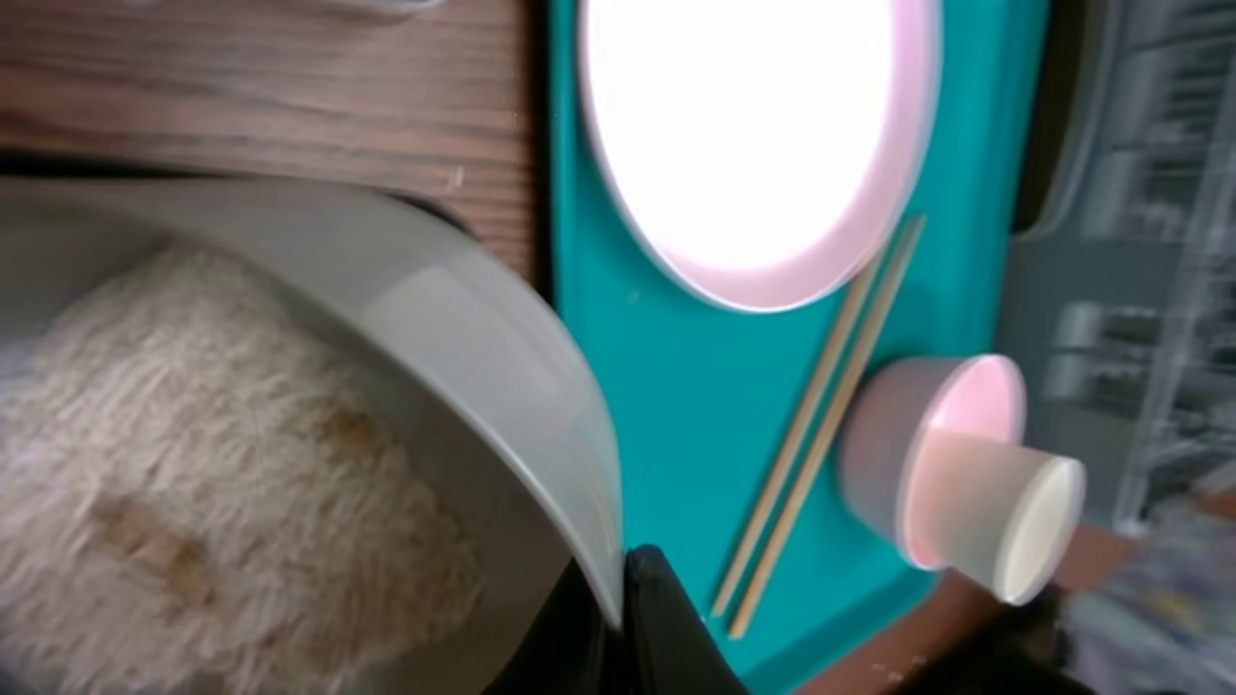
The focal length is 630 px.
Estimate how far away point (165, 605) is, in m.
0.115
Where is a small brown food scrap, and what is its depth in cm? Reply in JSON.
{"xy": [130, 529], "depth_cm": 11.3}
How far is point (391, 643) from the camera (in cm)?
12.4
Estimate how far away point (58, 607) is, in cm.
10.9
